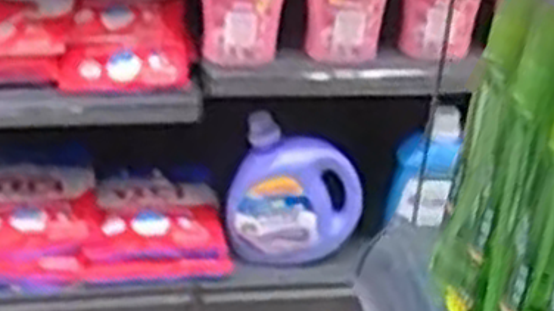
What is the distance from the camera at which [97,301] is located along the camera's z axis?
194.3 centimetres

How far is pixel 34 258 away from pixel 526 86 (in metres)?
1.492

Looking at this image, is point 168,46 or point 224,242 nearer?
point 168,46

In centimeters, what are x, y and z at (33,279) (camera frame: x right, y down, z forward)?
(-40.7, 20.6, 185.1)

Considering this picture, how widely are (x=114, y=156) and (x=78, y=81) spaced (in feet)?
1.271

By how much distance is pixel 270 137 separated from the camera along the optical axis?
184.3 cm

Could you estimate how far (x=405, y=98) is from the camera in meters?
1.818

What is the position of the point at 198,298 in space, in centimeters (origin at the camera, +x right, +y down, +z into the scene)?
(-13.7, 24.9, 193.1)

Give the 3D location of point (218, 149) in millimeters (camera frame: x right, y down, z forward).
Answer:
(-102, -11, 1930)

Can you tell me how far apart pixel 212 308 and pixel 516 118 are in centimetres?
152.7

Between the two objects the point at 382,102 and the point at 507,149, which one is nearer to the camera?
the point at 507,149

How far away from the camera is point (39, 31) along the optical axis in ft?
5.504

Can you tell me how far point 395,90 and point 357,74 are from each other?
7.4cm

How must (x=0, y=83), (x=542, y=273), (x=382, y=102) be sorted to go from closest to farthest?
(x=542, y=273)
(x=0, y=83)
(x=382, y=102)

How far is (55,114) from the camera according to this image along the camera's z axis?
170.1 centimetres

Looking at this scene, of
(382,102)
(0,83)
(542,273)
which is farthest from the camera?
(382,102)

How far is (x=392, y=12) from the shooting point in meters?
1.725

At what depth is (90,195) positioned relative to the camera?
1979mm

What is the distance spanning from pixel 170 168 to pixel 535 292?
1598mm

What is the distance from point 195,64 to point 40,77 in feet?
0.809

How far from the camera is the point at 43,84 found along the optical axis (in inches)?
66.08

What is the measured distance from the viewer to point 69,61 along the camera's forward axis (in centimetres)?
168.7
